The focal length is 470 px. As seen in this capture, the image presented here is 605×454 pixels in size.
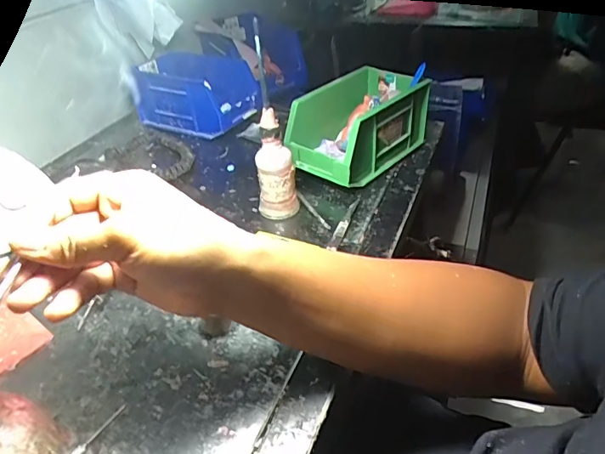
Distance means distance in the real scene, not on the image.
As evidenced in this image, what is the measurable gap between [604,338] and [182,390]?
11.41 inches

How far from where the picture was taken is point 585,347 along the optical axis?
1.027 feet

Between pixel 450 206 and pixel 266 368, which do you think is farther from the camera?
pixel 450 206

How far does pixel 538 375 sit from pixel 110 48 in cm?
75.5

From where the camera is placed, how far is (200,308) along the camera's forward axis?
0.998 feet

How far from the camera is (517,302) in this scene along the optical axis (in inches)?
14.36

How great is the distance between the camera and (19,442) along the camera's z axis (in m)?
0.271

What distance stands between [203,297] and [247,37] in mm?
781

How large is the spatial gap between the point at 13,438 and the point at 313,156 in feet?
1.257

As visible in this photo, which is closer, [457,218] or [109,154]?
[109,154]

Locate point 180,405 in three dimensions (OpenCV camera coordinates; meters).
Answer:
(-0.087, 0.128, 0.337)

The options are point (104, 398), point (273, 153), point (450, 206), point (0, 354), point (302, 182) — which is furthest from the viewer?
point (450, 206)

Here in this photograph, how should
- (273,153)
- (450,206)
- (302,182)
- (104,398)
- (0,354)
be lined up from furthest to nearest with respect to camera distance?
(450,206), (302,182), (273,153), (0,354), (104,398)

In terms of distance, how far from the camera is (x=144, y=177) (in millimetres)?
319

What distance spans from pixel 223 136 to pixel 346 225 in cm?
26.3

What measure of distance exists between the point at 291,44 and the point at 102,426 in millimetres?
719

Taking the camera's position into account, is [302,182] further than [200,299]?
Yes

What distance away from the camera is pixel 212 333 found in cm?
38.7

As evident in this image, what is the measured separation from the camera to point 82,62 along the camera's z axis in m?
0.796

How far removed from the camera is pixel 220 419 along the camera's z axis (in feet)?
1.072

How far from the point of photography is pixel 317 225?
496 mm

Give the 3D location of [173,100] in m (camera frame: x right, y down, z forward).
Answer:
(-0.179, -0.175, 0.657)

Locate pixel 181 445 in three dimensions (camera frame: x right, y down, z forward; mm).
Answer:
(-80, 145, 313)
